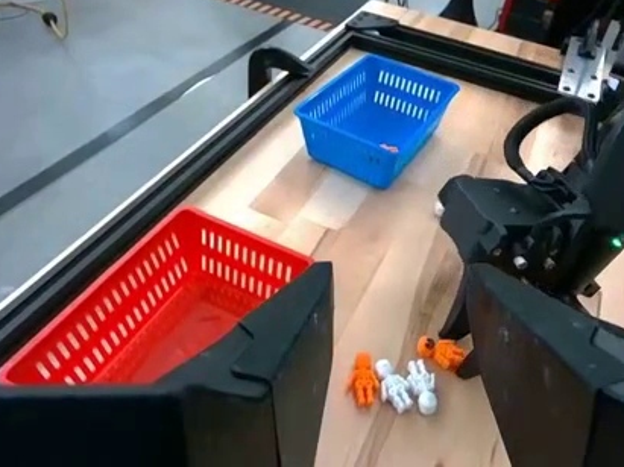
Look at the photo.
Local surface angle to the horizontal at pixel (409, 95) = 75°
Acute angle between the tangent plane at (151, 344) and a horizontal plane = 8°
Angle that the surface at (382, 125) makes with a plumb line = 81°
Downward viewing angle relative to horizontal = 49°
